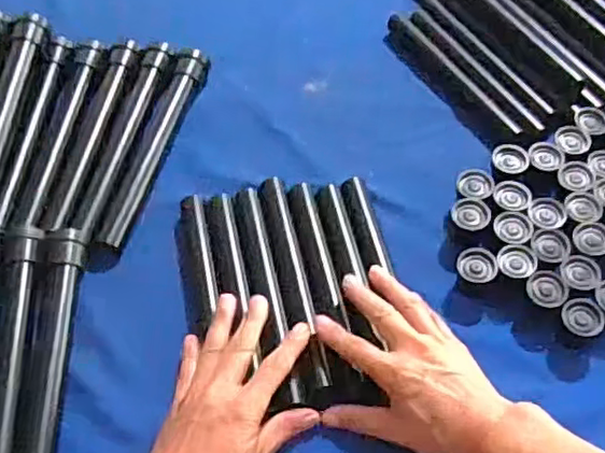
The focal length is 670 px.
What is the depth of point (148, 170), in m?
0.64
